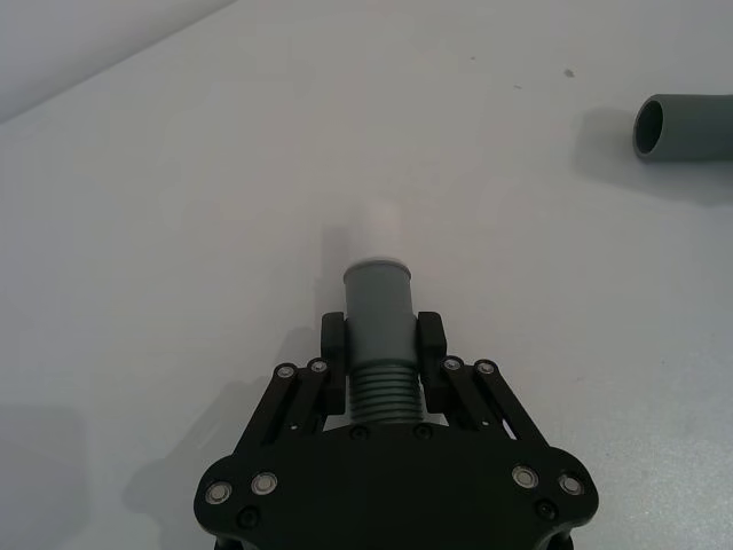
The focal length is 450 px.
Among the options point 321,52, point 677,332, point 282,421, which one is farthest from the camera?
point 321,52

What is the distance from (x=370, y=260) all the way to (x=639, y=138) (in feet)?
0.505

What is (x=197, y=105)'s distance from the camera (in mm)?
212

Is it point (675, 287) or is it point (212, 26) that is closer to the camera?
point (675, 287)

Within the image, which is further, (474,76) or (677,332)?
(474,76)

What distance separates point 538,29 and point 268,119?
168mm

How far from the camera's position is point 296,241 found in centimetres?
18.5

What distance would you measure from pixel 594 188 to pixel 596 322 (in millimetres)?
70

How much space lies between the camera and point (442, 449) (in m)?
0.105

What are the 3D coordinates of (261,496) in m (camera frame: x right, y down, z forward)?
(-0.021, 0.045, 0.093)

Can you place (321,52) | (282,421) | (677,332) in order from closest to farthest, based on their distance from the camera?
(282,421), (677,332), (321,52)

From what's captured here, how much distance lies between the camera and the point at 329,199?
19.4cm

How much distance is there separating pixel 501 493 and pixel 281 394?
0.226 ft

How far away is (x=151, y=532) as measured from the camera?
0.137 m

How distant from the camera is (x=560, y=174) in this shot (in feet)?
0.682

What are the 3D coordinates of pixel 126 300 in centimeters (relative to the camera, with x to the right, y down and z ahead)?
(-9.0, 0.9, 16.8)

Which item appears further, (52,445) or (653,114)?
(653,114)

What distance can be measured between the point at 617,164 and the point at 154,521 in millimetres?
242

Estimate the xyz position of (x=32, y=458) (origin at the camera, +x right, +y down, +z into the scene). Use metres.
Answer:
(-0.107, 0.058, 0.143)

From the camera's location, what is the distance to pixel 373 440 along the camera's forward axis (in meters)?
0.107

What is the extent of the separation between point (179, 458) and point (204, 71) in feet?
0.591

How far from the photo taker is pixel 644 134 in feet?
0.714

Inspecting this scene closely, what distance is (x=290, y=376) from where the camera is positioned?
142 mm
